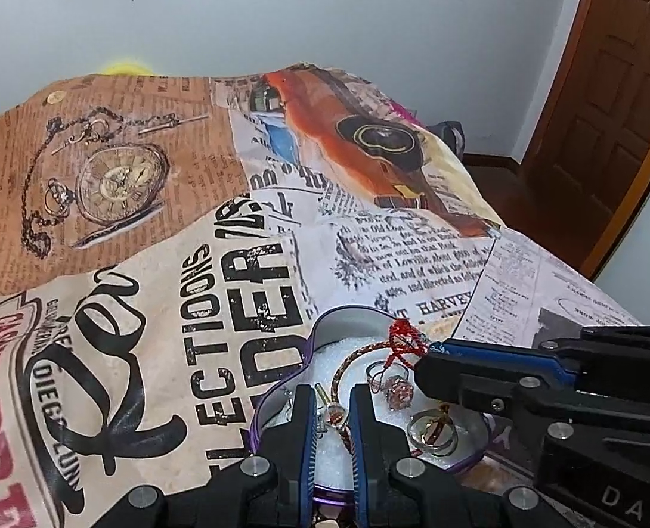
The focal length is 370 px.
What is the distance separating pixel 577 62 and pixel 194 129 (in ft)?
6.447

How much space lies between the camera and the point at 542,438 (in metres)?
0.072

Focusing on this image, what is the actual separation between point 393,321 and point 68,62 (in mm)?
1361

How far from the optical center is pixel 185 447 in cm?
13.8

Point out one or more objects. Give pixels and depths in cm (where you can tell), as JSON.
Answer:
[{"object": "heart-shaped purple tin", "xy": [331, 329], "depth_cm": 17.7}, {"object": "pink stone earring", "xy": [397, 390], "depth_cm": 15.7}, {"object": "brown door", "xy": [639, 58]}, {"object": "braided cord bracelet", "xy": [344, 366]}, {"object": "small gold earring", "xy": [333, 413], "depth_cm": 14.2}, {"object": "newspaper-print cover", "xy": [214, 290], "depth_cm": 20.4}]

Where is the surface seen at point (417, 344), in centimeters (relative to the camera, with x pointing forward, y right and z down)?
(17.1, 4.5, 3.9)

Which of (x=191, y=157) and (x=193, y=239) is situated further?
(x=191, y=157)

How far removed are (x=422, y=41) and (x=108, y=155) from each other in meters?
1.419

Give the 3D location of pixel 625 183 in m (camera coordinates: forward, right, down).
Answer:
(1.288, 1.425, -0.439)

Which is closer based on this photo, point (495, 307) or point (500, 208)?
point (495, 307)

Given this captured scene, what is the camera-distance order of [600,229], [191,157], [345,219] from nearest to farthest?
[345,219] < [191,157] < [600,229]

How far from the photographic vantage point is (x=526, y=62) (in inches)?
60.62

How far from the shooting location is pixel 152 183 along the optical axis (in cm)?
40.4

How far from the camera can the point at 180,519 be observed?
0.057m

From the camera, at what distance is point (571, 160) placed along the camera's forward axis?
1.579 metres

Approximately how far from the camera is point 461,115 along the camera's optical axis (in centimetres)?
169.6

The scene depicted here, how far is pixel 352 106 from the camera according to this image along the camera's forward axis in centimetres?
63.2

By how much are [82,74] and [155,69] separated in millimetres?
269
